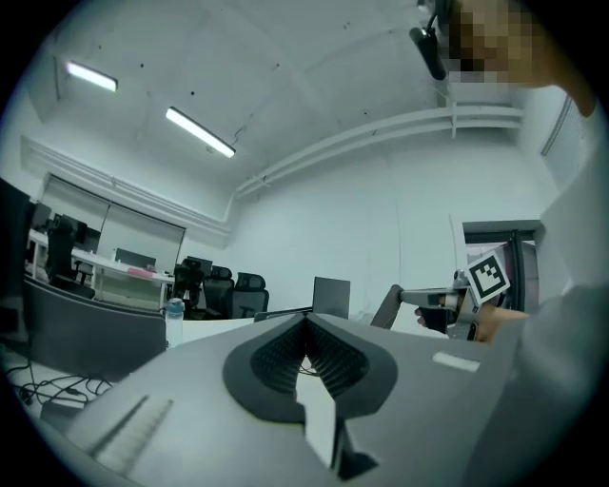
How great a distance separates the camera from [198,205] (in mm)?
2686

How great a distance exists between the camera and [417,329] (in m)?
0.923

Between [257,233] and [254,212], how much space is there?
618mm

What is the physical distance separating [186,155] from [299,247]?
3211 mm

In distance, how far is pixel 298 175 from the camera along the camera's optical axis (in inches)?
99.68

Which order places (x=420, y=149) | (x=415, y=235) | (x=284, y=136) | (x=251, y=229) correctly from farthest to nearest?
(x=251, y=229) > (x=284, y=136) > (x=420, y=149) > (x=415, y=235)

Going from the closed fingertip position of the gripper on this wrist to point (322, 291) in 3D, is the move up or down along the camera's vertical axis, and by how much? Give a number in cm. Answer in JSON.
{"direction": "down", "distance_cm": 22.2}

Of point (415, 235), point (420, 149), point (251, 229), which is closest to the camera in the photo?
point (415, 235)

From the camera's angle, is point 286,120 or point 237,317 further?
point 286,120

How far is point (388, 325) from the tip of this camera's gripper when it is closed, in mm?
256

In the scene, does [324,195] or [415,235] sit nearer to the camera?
[415,235]

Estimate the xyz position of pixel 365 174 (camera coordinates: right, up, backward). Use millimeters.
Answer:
(818, 894, -1682)

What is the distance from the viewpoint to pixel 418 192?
4.066ft

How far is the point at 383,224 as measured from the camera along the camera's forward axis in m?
1.393

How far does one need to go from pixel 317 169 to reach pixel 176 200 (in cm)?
285.6

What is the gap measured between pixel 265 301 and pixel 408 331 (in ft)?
4.746

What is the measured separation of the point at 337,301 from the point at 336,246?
820mm

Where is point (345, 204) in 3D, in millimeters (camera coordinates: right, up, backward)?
(541, 480, -1742)

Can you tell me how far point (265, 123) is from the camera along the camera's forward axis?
6.265 ft

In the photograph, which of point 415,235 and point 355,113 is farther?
point 355,113

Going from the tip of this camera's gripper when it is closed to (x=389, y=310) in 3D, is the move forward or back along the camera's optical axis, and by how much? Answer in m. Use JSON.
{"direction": "forward", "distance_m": 0.140}

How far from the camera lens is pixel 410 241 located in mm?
1186

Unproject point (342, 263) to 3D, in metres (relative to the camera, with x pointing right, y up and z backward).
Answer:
(0.433, -0.236, -1.555)

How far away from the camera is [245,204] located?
3510 millimetres

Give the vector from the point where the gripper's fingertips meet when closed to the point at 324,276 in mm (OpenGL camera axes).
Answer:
(236, -341, -1534)

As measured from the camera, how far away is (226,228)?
129.09 inches

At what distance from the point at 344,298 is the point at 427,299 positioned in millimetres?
942
